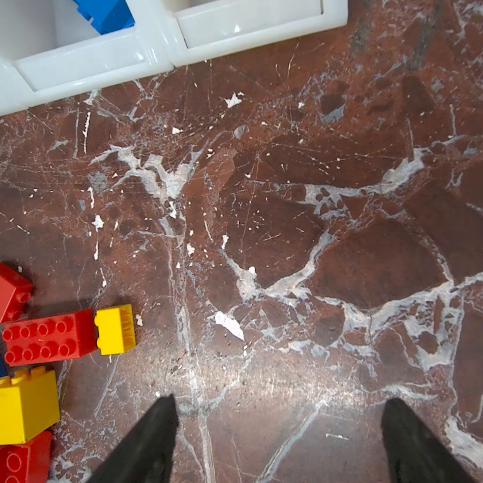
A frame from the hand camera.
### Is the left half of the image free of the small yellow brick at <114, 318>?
No.

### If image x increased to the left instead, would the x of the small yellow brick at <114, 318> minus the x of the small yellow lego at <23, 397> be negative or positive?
Negative.

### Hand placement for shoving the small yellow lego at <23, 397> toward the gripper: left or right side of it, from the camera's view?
Left.

